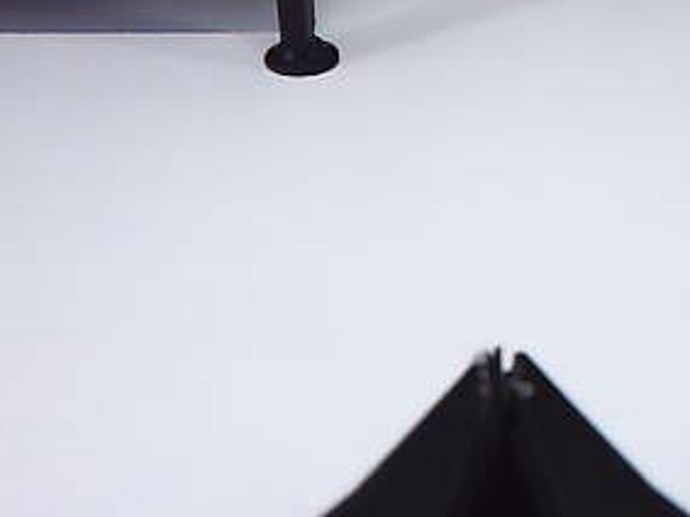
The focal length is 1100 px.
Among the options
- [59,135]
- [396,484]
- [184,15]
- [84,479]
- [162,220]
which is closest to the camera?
[396,484]

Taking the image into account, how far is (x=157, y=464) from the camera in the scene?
27.9cm

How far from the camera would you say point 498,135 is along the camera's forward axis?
387 mm

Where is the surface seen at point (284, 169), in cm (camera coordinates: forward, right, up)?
(37.8, -2.0, 3.0)

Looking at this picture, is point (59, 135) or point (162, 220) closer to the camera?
point (162, 220)

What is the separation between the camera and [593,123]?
0.39m

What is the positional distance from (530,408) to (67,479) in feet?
0.62

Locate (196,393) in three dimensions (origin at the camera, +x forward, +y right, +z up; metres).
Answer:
(0.297, -0.037, -0.034)

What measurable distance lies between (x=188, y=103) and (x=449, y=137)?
99mm

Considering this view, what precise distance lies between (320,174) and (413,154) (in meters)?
0.03

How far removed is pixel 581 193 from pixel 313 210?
8.7cm

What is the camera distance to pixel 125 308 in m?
0.33

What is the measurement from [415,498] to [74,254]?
268mm

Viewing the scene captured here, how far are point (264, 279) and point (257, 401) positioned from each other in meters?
0.05

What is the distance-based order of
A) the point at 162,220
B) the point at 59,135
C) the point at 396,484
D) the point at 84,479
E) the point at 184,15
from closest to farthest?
1. the point at 396,484
2. the point at 84,479
3. the point at 162,220
4. the point at 59,135
5. the point at 184,15

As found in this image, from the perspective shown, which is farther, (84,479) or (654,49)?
(654,49)

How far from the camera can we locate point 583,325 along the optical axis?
0.30m

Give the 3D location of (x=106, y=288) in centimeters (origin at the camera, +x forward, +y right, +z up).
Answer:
(33.4, -6.8, -0.8)

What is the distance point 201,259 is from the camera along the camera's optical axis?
0.34 meters

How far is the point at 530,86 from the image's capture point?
1.355 feet

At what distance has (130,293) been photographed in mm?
331

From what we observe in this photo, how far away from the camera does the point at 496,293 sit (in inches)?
12.56
